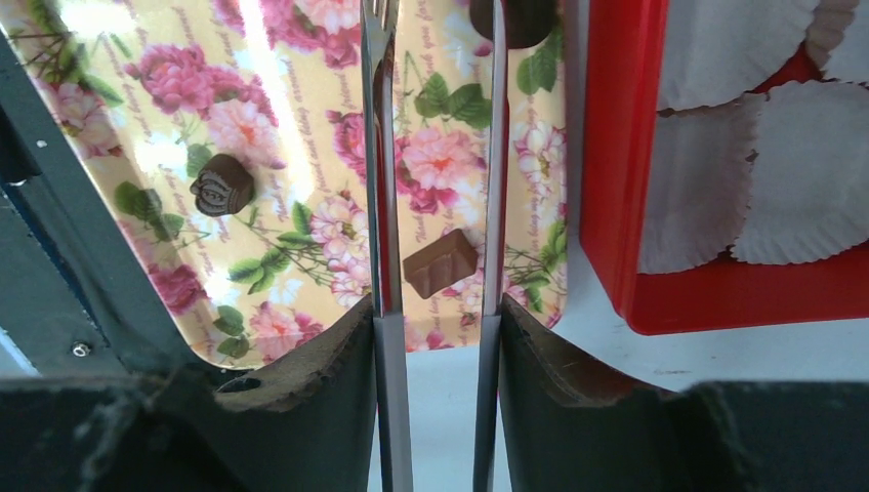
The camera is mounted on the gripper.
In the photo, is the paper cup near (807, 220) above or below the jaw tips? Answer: above
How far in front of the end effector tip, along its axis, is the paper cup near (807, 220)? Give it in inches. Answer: 2.5 inches
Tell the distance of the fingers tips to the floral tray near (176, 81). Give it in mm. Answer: 149 millimeters
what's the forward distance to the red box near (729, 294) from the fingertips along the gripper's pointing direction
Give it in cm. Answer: 2.7 centimeters
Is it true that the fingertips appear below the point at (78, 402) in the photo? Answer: no
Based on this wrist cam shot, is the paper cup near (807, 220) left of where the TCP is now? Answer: no
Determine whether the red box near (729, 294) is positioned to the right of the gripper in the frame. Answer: yes
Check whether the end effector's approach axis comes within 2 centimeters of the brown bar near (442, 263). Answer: no
